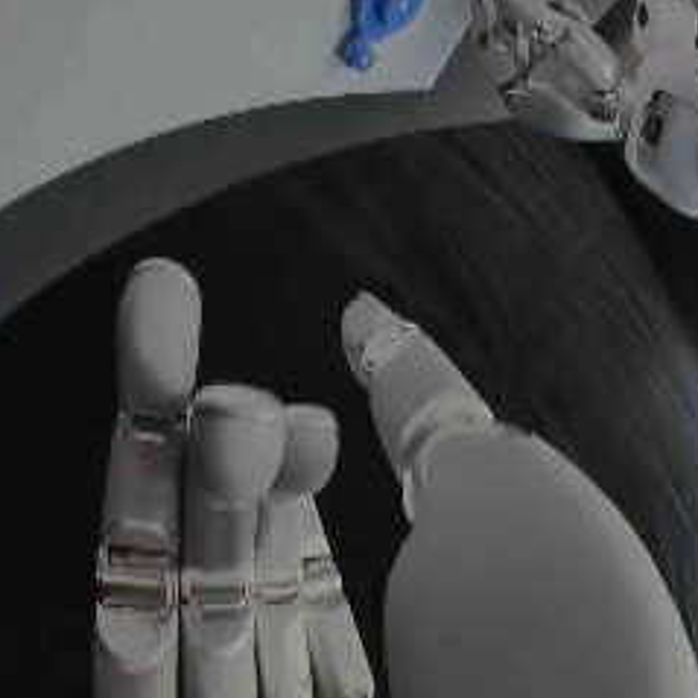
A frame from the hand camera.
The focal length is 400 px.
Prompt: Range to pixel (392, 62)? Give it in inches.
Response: About 13 inches.

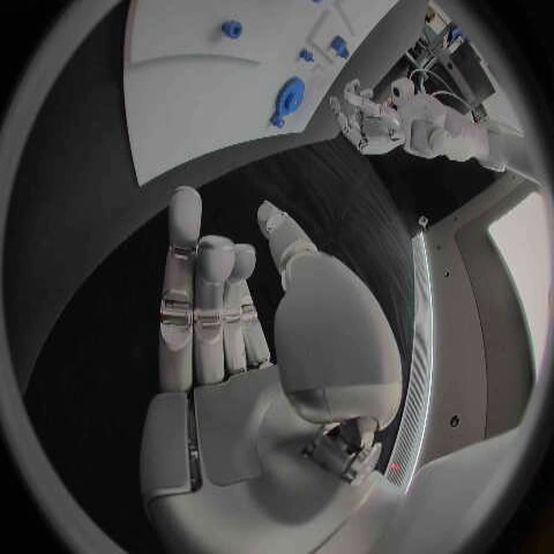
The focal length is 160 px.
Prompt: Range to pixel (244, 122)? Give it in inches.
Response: About 8 inches.

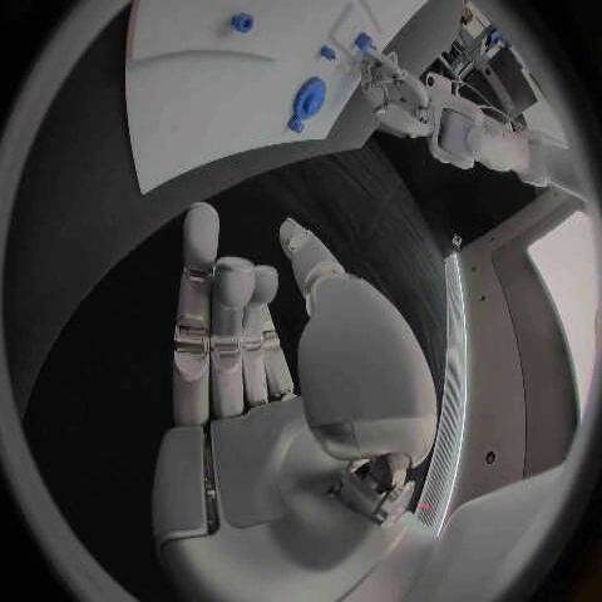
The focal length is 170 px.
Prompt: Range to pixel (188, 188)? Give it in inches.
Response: About 8 inches.

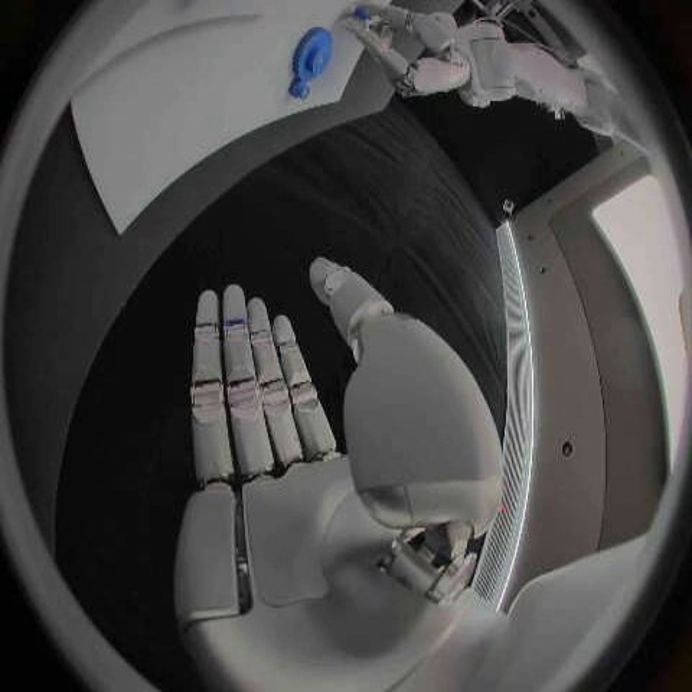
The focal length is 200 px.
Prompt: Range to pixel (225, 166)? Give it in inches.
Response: About 7 inches.

